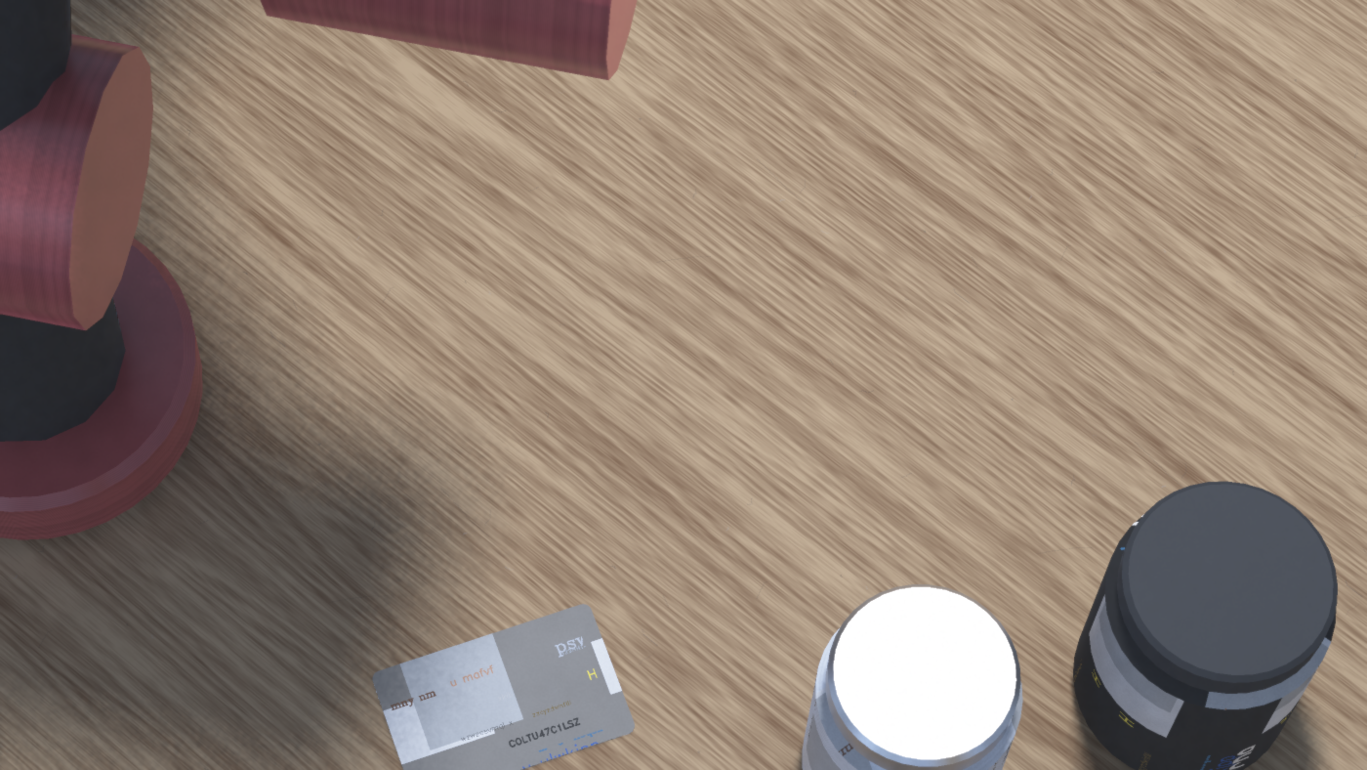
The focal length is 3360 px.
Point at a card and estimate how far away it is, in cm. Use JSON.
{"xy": [506, 698], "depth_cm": 124.6}
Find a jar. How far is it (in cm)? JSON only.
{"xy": [1206, 629], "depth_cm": 115.3}
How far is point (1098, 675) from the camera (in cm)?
120.7
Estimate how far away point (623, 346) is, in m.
1.309
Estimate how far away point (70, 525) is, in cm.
125.7
